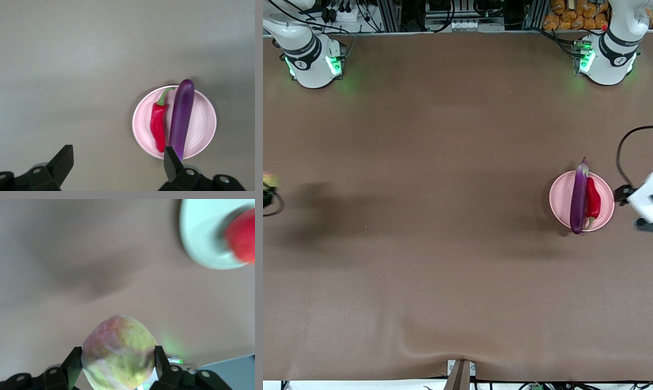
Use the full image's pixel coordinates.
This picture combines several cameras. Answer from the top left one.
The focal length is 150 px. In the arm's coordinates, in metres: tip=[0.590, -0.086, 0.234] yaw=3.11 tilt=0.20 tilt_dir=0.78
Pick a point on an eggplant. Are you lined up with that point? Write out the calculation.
Eggplant: pixel (181, 117)
Spot straight below the gripper: (137, 99)
Gap right in the picture ≈ 0.100 m
Gap up in the picture ≈ -0.024 m
Picture right, in the arm's axes = (cos(yaw), sin(yaw)) = (cos(3.11), sin(3.11)) = (-1.000, 0.032)
Picture up, in the arm's axes = (-sin(yaw), cos(yaw)) = (-0.032, -1.000)
Move = gap right × picture right + gap up × picture up = 0.100 × (-1.000, 0.032) + (-0.024) × (-0.032, -1.000) = (-0.099, 0.027) m
Target = tip + move = (0.590, -0.086) + (-0.099, 0.027) = (0.491, -0.059) m
Length of the move = √((-0.099)² + 0.027²) = 0.103 m
Lined up (within 0.02 m)? 0.103 ≥ 0.02, so no
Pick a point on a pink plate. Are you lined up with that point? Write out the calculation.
Pink plate: pixel (199, 123)
Spot straight below the gripper: (137, 99)
Gap right in the picture ≈ 0.154 m
Gap up in the picture ≈ -0.055 m
Picture right, in the arm's axes = (cos(yaw), sin(yaw)) = (cos(3.11), sin(3.11)) = (-1.000, 0.032)
Picture up, in the arm's axes = (-sin(yaw), cos(yaw)) = (-0.032, -1.000)
Move = gap right × picture right + gap up × picture up = 0.154 × (-1.000, 0.032) + (-0.055) × (-0.032, -1.000) = (-0.152, 0.060) m
Target = tip + move = (0.590, -0.086) + (-0.152, 0.060) = (0.438, -0.026) m
Length of the move = √((-0.152)² + 0.060²) = 0.163 m
Lined up (within 0.02 m)? 0.163 ≥ 0.02, so no
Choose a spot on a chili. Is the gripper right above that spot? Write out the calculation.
Chili: pixel (158, 124)
Spot straight below the gripper: (137, 99)
Gap right in the picture ≈ 0.053 m
Gap up in the picture ≈ -0.048 m
Picture right, in the arm's axes = (cos(yaw), sin(yaw)) = (cos(3.11), sin(3.11)) = (-1.000, 0.032)
Picture up, in the arm's axes = (-sin(yaw), cos(yaw)) = (-0.032, -1.000)
Move = gap right × picture right + gap up × picture up = 0.053 × (-1.000, 0.032) + (-0.048) × (-0.032, -1.000) = (-0.051, 0.050) m
Target = tip + move = (0.590, -0.086) + (-0.051, 0.050) = (0.539, -0.036) m
Length of the move = √((-0.051)² + 0.050²) = 0.071 m
Lined up (within 0.02 m)? 0.071 ≥ 0.02, so no
